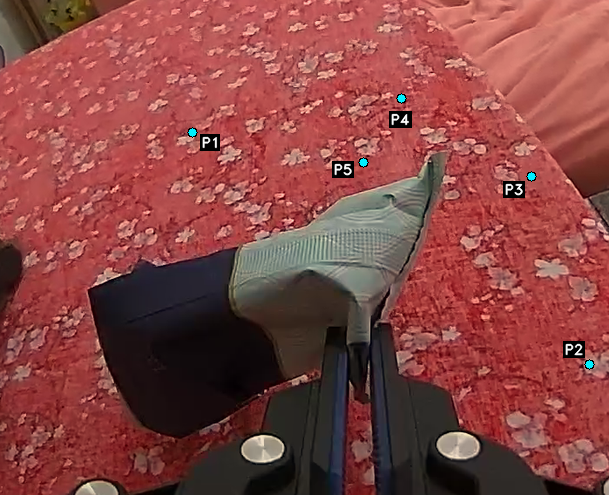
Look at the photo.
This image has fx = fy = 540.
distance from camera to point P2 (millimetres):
137
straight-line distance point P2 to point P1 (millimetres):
220
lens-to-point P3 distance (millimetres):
188
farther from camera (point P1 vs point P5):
point P1
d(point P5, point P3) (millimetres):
69
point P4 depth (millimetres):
241
